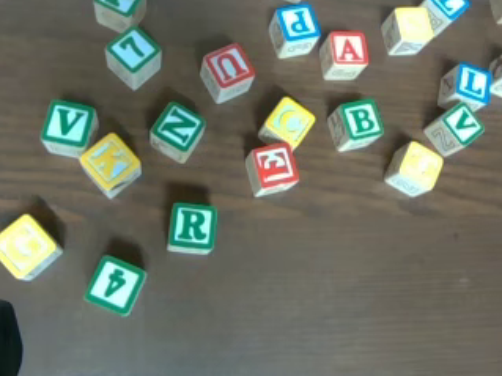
State whether the yellow-topped cube located at (25,249) lies to the right or left of the yellow block located at (109,162) as seen in the image.
Answer:
left
To get to the yellow-topped cube located at (25,249), does the green-framed cube located at (66,131) need to travel up or down in the frame?
Answer:
down
What should the robot do to move the yellow block located at (109,162) to where the green-framed cube located at (66,131) is? Give the distances along the camera's left/right, up/down and forward/back.
Answer:
left: 1.1 in, up: 0.8 in, forward: 0.0 in
Would the yellow block located at (109,162) be narrow enough for fingers opened to 2 in? Reply YES or NO.
Answer:
YES
Is the yellow-topped cube located at (25,249) narrow enough to go between the gripper's fingers at their full opening of 3 in? Reply YES or NO.
Answer:
YES
Quick check: is the green-framed cube located at (66,131) less than 2 in wide? Reply YES or NO.
Answer:
YES
